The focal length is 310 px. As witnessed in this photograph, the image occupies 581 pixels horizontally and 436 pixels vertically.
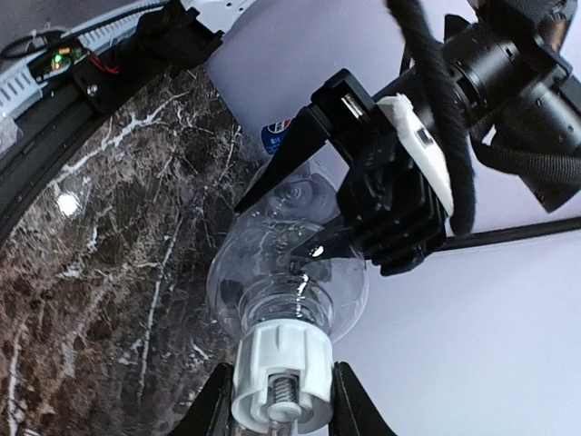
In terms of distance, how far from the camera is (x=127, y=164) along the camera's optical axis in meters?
0.370

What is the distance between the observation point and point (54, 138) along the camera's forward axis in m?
0.276

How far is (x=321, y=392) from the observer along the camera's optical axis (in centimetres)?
7.4

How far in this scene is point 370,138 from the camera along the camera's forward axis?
145 mm

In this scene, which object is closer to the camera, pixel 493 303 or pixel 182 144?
pixel 182 144

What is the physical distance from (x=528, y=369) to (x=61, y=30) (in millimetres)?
1047

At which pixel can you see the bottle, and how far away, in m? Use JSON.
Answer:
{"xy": [272, 245], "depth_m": 0.128}

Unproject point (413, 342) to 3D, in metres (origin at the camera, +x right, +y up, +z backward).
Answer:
(0.329, -0.311, -0.691)

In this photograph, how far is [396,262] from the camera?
8.7cm

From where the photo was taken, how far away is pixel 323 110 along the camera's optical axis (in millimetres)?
152

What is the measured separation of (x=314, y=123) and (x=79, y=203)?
0.958 ft

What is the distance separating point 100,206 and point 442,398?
29.79 inches

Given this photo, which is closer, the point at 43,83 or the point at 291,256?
the point at 291,256

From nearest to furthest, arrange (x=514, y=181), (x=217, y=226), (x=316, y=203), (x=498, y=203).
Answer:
(x=316, y=203) → (x=217, y=226) → (x=514, y=181) → (x=498, y=203)

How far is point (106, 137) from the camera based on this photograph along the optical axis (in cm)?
34.3

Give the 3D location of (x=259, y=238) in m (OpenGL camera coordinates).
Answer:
(-0.010, -0.009, -0.135)

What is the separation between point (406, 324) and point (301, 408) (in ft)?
2.495

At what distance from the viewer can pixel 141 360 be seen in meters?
0.342
